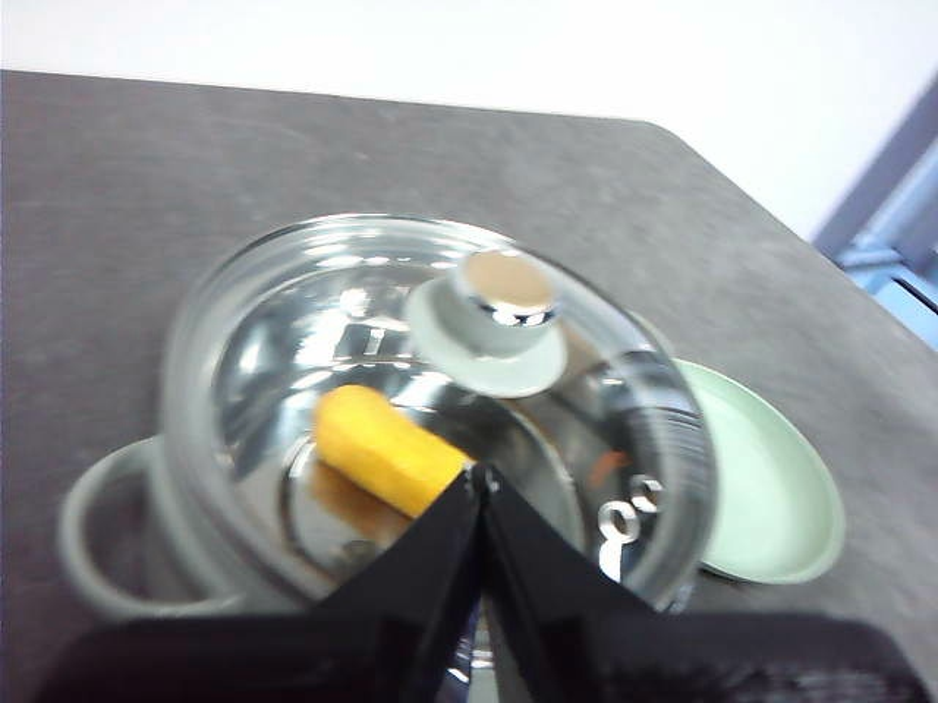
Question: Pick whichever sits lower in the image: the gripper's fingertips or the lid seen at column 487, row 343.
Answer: the gripper's fingertips

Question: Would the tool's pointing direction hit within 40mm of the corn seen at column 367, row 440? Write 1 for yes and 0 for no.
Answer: 0

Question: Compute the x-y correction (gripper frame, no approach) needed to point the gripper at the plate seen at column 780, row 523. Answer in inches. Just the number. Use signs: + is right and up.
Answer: (8.6, -8.4)

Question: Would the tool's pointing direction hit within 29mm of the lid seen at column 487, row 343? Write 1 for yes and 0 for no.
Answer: 1

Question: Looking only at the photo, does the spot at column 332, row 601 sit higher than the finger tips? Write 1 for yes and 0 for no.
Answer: 0

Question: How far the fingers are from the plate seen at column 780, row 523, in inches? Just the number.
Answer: 16.7

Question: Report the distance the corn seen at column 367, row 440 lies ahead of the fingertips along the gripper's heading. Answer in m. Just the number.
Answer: 0.174

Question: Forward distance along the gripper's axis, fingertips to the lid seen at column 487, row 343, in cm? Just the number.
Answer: 12.3

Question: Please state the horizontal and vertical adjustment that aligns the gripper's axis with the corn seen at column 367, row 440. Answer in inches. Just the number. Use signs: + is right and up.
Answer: (-2.2, -3.2)

